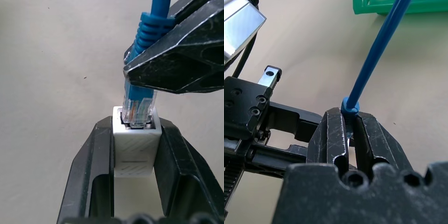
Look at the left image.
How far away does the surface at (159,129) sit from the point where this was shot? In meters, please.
Its depth is about 0.077m.
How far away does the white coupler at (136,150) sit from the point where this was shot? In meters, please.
Its depth is about 0.081m.
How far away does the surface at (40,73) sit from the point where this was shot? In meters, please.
Its depth is about 0.119m.
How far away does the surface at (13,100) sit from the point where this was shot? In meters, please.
Its depth is about 0.109m.
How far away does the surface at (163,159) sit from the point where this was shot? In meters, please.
Its depth is about 0.072m.
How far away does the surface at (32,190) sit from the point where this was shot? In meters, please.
Its depth is about 0.092m.
